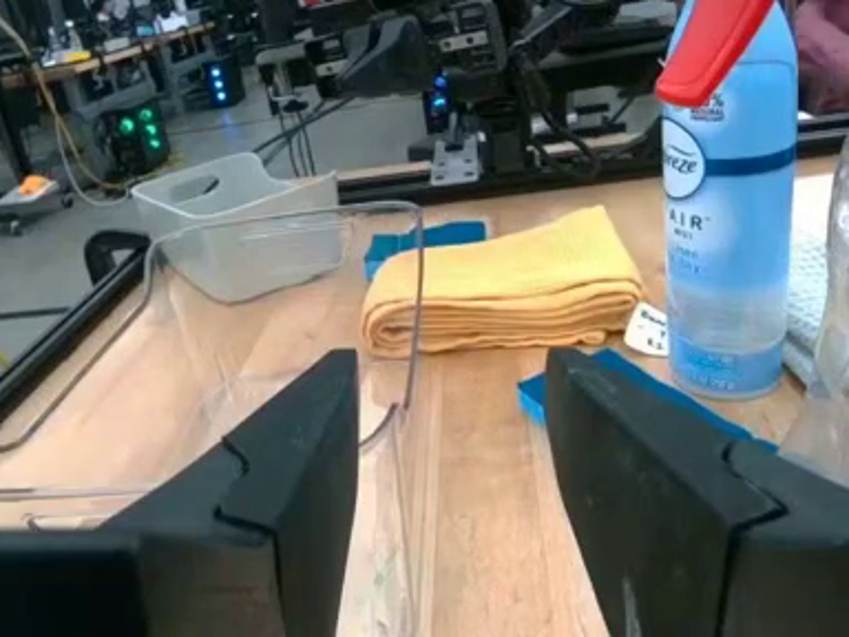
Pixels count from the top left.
Moving straight along its axis, the tool tip reaches the level of the blue-capped bottle @ (730, 138) after 0.223 m.
To bring the tool in line with the blue-capped bottle @ (730, 138), nudge it right.
